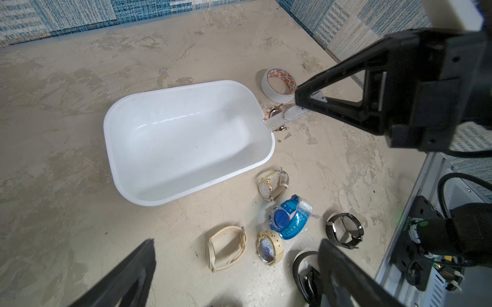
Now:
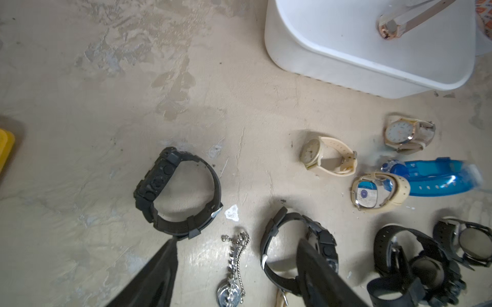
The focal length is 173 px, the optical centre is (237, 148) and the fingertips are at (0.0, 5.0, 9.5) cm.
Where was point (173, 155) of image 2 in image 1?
out of view
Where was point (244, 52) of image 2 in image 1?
[124, 209]
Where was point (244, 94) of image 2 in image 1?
[138, 243]
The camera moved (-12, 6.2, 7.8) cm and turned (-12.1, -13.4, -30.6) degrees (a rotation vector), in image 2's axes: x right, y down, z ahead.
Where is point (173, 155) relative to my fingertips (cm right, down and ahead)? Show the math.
Match in image 1: out of view, so can't triangulate
Estimated depth ≈ 15.1 cm
Right of the camera = (x - centre x) × depth / focal length = (173 - 237) × 15.1 / 173 = -5.6 cm
Down from the camera = (y - centre y) × depth / focal length = (155 - 148) × 15.1 / 173 = 0.6 cm
From the fingertips = (right, down, depth) - fingertips = (-5.6, 0.6, 15.1) - (0.0, 5.0, 9.5) = (-5.6, -4.4, 5.6) cm
Between the fingers? no
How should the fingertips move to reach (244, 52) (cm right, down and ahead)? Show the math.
Match in image 1: (124, 209)
Lens distortion: small
Without the rotation = (124, 209) rotated by (12.1, 13.4, 30.6) degrees = (171, 120)
Disparity in x = 171 - 244 = -73 px
Pixels from centre = 171 - 237 = -66 px
Depth = (focal length × move right - pixels from centre × move ahead) / disparity = (173 × (-12) - (-66) × 7.8) / (-73) = (-2076 - (-514.8)) / (-73) = -1561.2 / (-73) = 21.4 cm
Right of the camera ≈ 0.8 cm
Down from the camera ≈ -11.3 cm
From the fingertips = (right, down, depth) - fingertips = (0.8, -11.3, 21.4) - (0.0, 5.0, 9.5) = (0.8, -16.3, 11.9) cm
Between the fingers? no
